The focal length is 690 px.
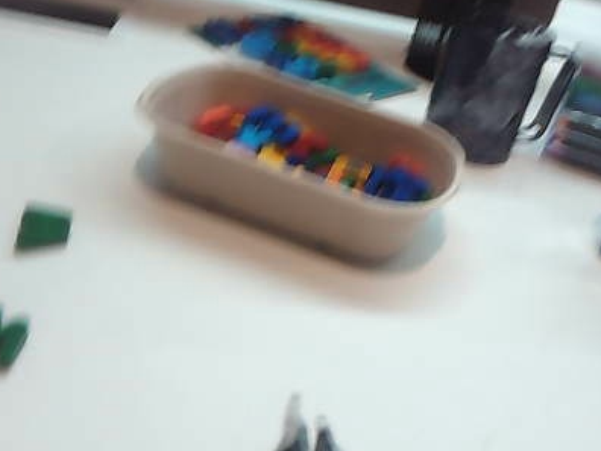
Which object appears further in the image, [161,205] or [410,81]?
[410,81]

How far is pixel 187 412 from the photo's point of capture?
0.949 ft

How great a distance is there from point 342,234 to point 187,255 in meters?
0.081

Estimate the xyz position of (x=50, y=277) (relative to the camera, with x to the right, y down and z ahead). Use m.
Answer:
(-0.115, 0.023, 0.340)

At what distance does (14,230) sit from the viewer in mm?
363

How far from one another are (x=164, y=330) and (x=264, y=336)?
4.5cm

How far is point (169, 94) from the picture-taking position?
0.420 metres

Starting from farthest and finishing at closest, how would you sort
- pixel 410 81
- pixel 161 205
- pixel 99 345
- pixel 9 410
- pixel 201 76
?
pixel 410 81 > pixel 201 76 > pixel 161 205 > pixel 99 345 > pixel 9 410

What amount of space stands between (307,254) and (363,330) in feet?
0.201

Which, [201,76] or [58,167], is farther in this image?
[201,76]

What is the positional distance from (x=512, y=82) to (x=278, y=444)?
305 millimetres

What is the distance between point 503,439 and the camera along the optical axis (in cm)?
30.0

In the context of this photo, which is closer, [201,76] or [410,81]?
[201,76]

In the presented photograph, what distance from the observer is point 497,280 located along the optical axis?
39.2cm

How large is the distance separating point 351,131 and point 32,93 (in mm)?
215

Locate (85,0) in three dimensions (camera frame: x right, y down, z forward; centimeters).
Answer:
(-19.4, -20.4, 63.8)

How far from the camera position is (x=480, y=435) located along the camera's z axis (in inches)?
11.82

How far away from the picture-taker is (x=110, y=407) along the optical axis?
0.286 meters

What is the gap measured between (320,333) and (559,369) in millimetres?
121

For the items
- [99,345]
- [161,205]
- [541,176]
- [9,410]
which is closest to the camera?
[9,410]

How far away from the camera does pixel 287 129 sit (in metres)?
0.431

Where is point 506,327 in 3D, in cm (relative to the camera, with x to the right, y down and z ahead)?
(10.8, 5.4, 36.1)

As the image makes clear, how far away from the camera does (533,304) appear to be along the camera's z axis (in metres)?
0.380
